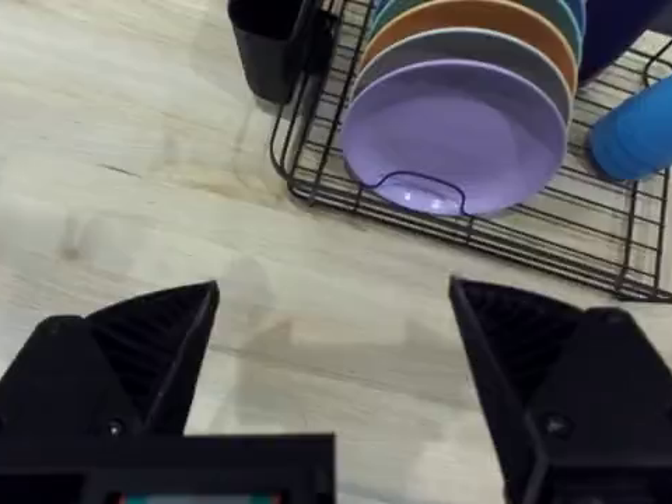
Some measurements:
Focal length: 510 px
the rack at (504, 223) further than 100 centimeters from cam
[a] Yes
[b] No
b
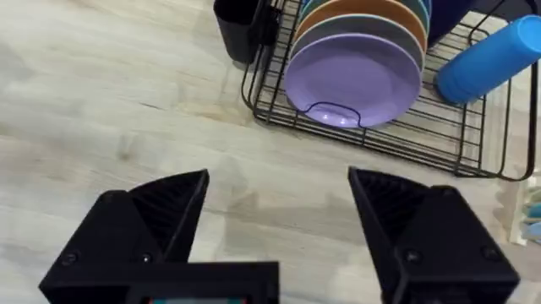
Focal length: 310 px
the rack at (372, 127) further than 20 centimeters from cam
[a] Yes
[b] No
a
